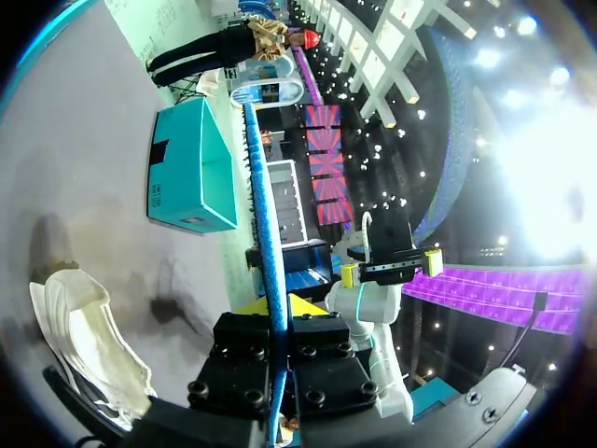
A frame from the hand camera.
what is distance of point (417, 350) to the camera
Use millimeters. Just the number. 4237
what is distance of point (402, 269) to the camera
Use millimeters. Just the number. 244
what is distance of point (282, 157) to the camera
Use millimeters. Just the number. 6446
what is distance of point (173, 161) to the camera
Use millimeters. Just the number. 366
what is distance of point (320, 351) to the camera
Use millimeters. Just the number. 63
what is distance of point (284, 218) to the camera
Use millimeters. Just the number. 6472
